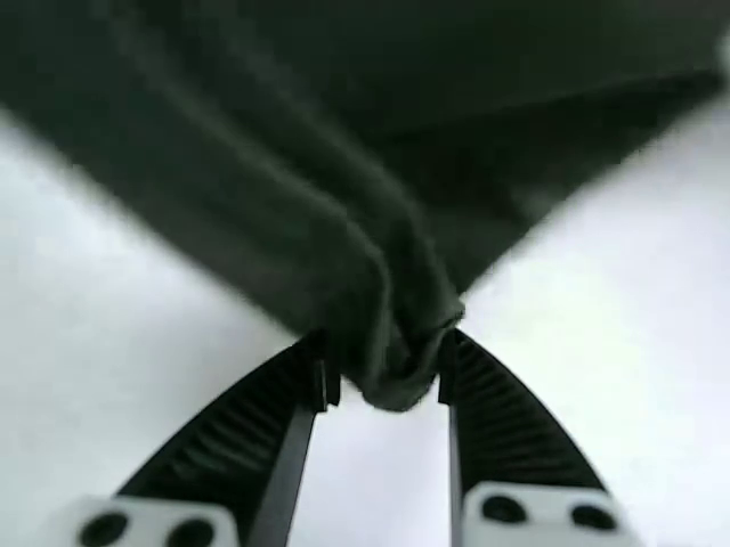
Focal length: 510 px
As far as I can tell, point (600, 498) is 3.0 inches from the camera.
In camera coordinates, point (71, 459) has a depth of 6.5 inches.
Measured from the camera, point (82, 427) is 6.3 inches away.
Straight-line distance, point (82, 427) to point (517, 409): 5.2 inches.
